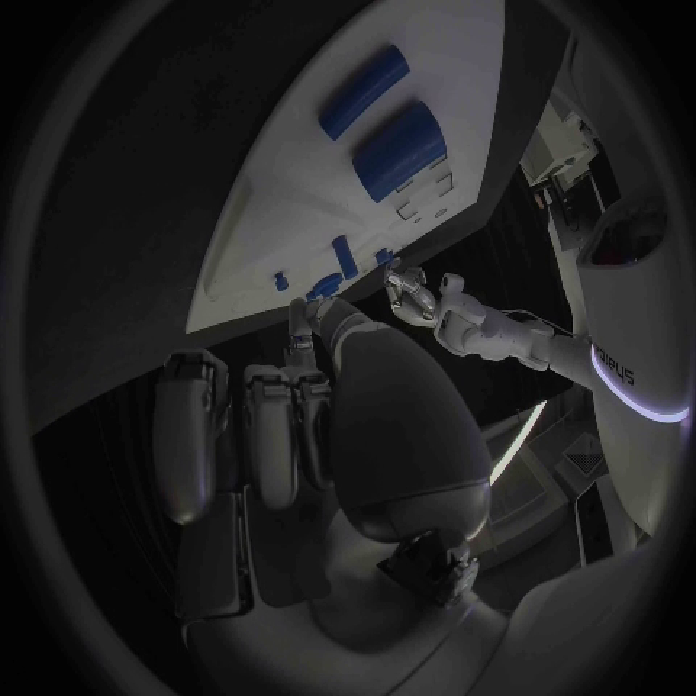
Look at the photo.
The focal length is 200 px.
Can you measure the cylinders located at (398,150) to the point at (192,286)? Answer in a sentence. The vector from the cylinders located at (398,150) to the point at (192,286) has a length of 20.1 cm.
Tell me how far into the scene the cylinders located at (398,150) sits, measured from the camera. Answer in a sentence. The photo places the cylinders located at (398,150) at a depth of 9.5 cm.
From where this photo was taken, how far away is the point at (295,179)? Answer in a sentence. From the lens, the point at (295,179) is about 11.1 cm away.
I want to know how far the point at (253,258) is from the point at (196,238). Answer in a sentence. Going straight from the point at (253,258) to the point at (196,238) covers 4.9 cm.
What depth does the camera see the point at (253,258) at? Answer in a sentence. Seen from the camera, the point at (253,258) lies at a depth of 14.9 cm.
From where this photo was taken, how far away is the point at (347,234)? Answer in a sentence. The point at (347,234) has a depth from the camera of 19.8 cm.
